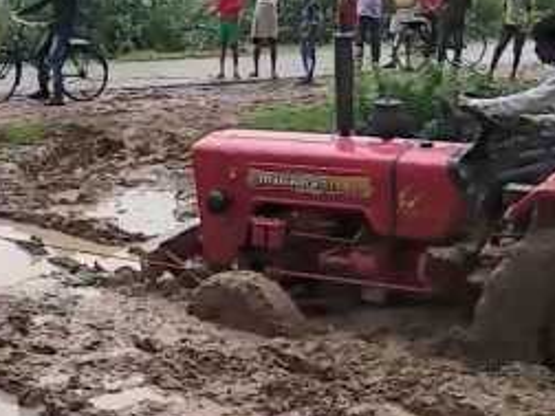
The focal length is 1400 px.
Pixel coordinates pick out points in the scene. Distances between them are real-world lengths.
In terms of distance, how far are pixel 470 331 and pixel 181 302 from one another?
1657 mm

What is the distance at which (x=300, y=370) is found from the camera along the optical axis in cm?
578

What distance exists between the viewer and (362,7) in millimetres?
17173

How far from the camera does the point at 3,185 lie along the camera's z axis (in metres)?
10.2

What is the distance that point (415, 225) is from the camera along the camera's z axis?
6261mm

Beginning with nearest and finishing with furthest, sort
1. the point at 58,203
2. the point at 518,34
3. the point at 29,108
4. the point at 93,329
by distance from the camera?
the point at 93,329
the point at 58,203
the point at 29,108
the point at 518,34

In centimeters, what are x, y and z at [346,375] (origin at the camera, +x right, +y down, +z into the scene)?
(28, 68, 569)

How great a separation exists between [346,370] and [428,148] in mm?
1232

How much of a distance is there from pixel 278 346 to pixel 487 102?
4.47 feet

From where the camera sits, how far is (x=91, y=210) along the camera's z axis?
31.2 ft

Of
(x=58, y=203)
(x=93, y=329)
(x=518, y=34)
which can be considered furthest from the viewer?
(x=518, y=34)

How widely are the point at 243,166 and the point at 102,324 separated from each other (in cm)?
102

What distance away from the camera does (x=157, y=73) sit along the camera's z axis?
62.7 feet

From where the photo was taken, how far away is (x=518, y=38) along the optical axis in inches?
663

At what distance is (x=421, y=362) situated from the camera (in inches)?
229

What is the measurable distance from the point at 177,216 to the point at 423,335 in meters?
3.41

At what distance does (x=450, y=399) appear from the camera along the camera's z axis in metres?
5.31

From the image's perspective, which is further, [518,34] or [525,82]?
[518,34]

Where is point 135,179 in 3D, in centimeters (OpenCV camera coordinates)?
(-108, -22, 1060)

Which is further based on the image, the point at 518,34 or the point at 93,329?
the point at 518,34

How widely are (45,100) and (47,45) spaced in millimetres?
570

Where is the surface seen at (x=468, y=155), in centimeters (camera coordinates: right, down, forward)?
(82, -23, 606)
